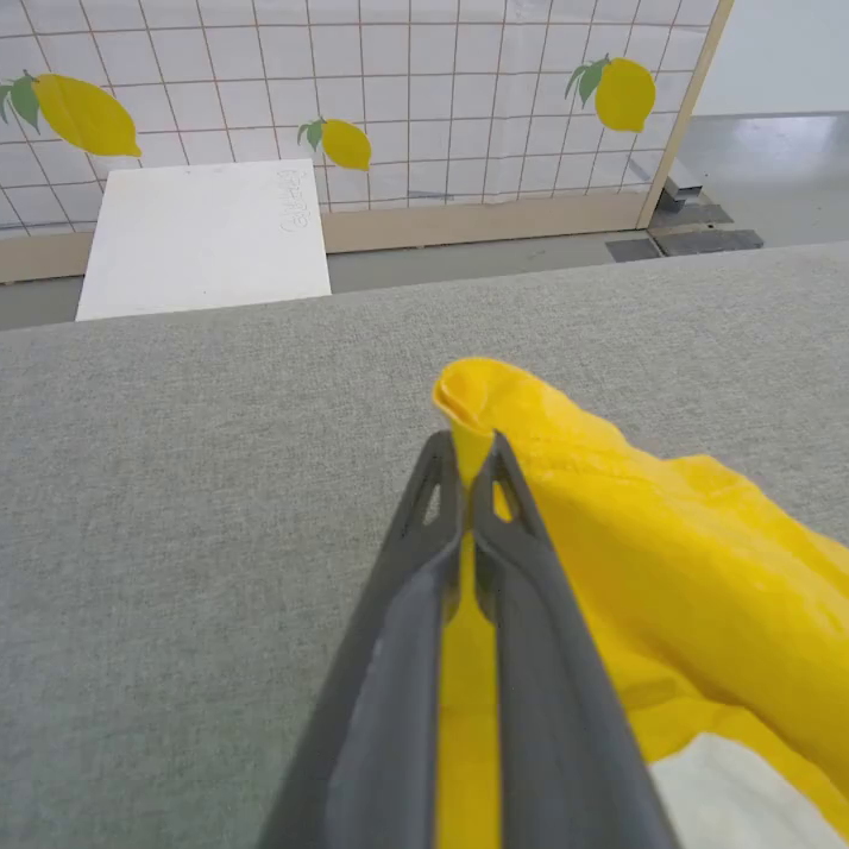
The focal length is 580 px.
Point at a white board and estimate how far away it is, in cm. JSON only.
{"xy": [208, 230], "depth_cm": 59.5}
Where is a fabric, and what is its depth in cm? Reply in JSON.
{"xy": [39, 524], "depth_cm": 16.9}
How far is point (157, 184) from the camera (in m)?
0.634
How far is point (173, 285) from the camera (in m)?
0.542
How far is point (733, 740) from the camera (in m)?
0.130
